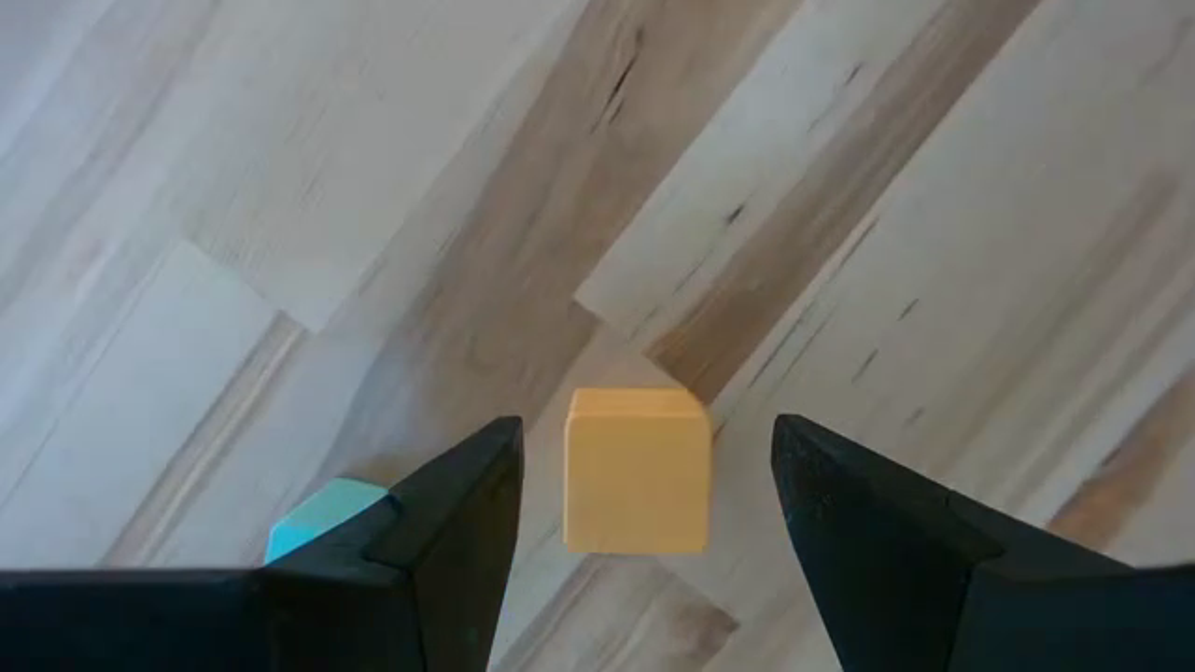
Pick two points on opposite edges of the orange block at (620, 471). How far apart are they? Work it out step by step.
True size ≈ 2.9 cm
Edge pixels: (566, 471), (710, 471)
Size in the image = 710 - 566 = 144 px
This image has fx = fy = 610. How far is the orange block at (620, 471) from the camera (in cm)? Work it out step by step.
Distance from the camera = focal length × true size / size in the image = 610 × 2.9 / 144 = 12.3 cm
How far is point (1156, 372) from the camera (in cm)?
15.4
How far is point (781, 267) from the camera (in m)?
0.151
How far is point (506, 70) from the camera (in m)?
0.146
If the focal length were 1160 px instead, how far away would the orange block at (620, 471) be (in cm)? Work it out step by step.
Distance from the camera = focal length × true size / size in the image = 1160 × 2.9 / 144 = 23.4 cm
